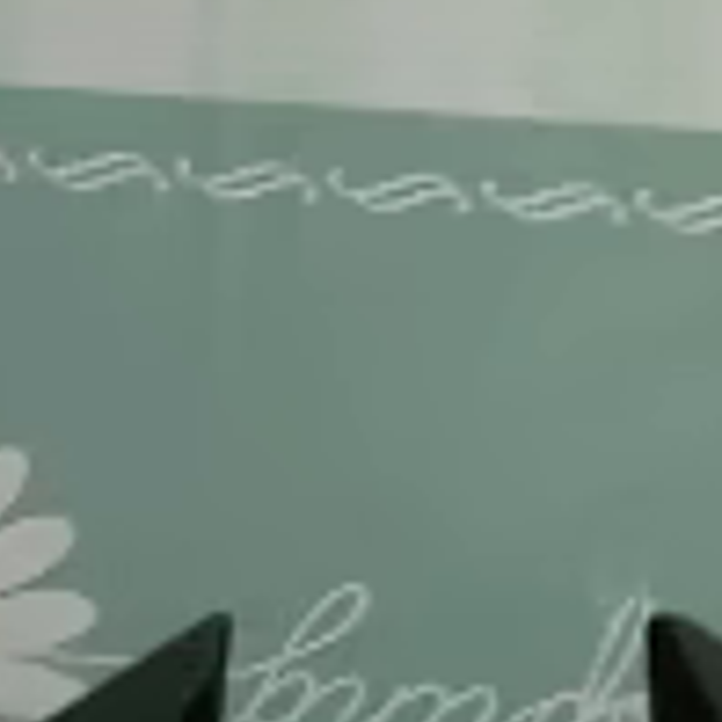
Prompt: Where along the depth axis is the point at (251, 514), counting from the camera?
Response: Approx. 15.8 inches

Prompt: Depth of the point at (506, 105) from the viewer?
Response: Approx. 15.5 inches

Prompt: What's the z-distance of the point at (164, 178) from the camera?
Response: Approx. 15.8 inches

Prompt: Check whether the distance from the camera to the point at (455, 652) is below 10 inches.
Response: No

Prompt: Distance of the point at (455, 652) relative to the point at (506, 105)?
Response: Approx. 5.1 inches

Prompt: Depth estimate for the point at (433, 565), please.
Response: Approx. 15.6 inches

